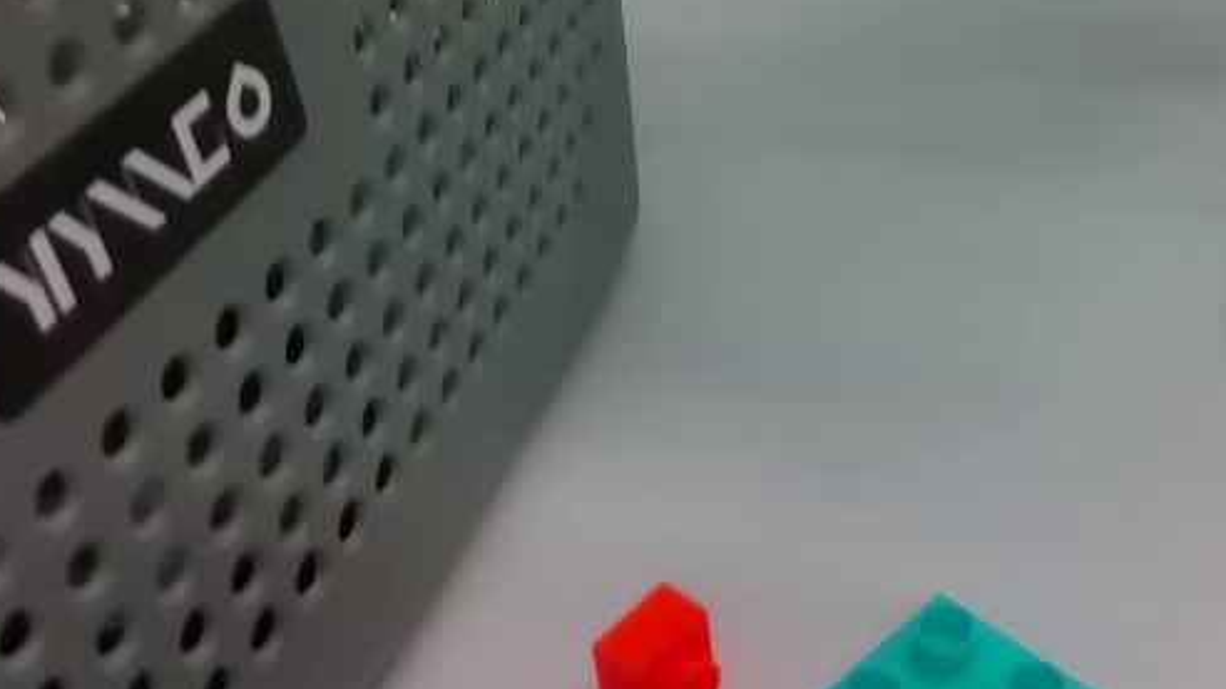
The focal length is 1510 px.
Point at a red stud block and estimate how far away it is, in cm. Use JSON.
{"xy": [655, 657], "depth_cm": 22.0}
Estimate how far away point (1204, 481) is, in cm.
26.3
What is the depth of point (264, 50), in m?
0.19
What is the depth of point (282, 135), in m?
0.19
